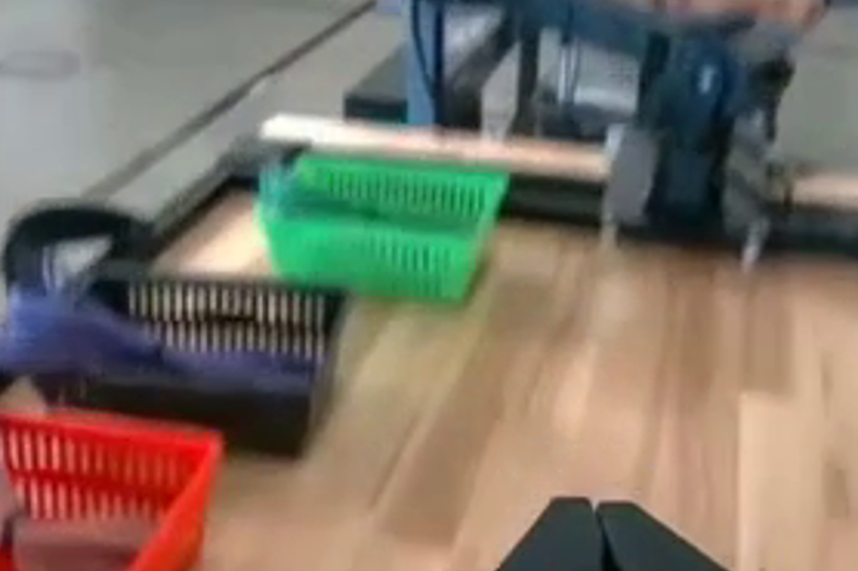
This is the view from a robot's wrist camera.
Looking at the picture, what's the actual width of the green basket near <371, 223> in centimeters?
The green basket near <371, 223> measures 14.6 centimeters across.

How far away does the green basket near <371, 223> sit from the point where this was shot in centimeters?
From the lens, the green basket near <371, 223> is about 66.1 centimeters away.

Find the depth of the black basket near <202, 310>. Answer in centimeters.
From the lens, the black basket near <202, 310> is about 58.1 centimeters away.

